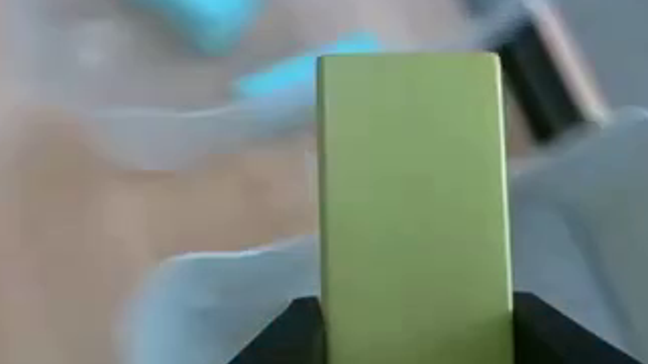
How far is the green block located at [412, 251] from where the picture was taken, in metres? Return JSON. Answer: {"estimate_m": 0.097}
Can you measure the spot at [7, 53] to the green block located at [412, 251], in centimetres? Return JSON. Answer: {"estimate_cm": 24.2}
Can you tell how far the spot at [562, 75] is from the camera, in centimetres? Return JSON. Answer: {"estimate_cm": 30.3}
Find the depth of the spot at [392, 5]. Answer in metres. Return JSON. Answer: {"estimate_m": 0.317}
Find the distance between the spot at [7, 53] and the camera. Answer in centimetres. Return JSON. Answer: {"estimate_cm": 27.9}
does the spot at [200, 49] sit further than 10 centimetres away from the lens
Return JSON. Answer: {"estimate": true}
